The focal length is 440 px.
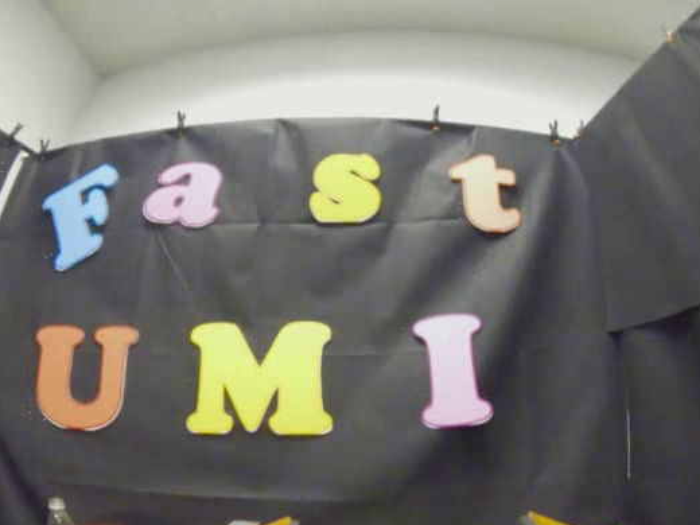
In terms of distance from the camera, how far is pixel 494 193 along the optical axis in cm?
120.6

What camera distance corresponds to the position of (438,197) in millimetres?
1204

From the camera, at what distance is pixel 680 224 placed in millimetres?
747

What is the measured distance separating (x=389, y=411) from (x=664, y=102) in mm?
1093

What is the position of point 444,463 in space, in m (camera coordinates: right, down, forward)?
(0.221, 0.529, 0.891)

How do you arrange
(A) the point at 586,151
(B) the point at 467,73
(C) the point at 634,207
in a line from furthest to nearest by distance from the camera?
(B) the point at 467,73 → (A) the point at 586,151 → (C) the point at 634,207

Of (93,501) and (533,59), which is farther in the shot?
(533,59)

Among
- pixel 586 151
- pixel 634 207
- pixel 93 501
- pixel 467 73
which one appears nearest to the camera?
pixel 93 501

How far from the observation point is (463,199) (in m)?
1.20

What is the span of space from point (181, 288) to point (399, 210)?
63.3 centimetres

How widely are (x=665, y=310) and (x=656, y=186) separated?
0.34 meters

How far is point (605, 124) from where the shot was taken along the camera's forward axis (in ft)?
3.48

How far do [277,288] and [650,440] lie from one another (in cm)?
103.6

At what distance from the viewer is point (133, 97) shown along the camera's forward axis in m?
1.59

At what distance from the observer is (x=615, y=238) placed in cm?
102.4

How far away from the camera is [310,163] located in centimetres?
125.2

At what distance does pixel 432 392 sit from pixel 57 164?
54.93 inches

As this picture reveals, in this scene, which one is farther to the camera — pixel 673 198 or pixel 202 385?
pixel 202 385

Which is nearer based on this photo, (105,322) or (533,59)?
(105,322)

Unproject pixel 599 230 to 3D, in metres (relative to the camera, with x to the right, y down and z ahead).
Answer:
(0.716, -0.140, 1.117)

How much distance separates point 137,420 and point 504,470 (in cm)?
93.3

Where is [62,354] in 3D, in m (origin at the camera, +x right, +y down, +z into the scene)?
(-0.775, 0.224, 0.949)

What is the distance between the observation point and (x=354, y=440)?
919 mm
